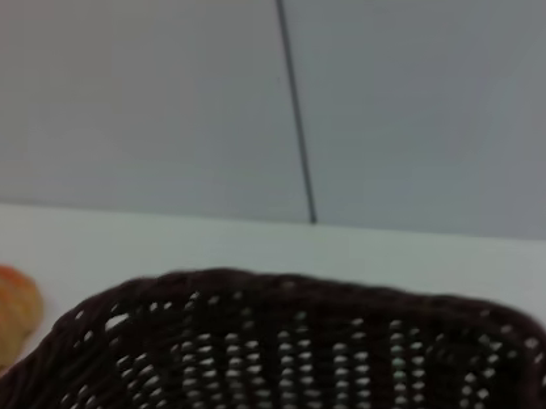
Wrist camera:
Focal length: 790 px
1. What's farther from the viewpoint: the spot at pixel (x=412, y=273) or the spot at pixel (x=4, y=194)? Tell me briefly.
Farther: the spot at pixel (x=4, y=194)
2. ok so the spot at pixel (x=188, y=296) and the spot at pixel (x=487, y=29), which one is further away from the camera in this shot
Answer in a sentence.
It would be the spot at pixel (x=487, y=29).
3. I'd like the distance from the camera to the spot at pixel (x=49, y=369). Answer in a sentence.
It's roughly 337 millimeters from the lens.
4. What's the range from the camera to the spot at pixel (x=439, y=47)? Tell me briefly.
About 429 millimeters.
5. Could you check if the spot at pixel (x=43, y=50) is closer to the camera than 200 millimeters?
No
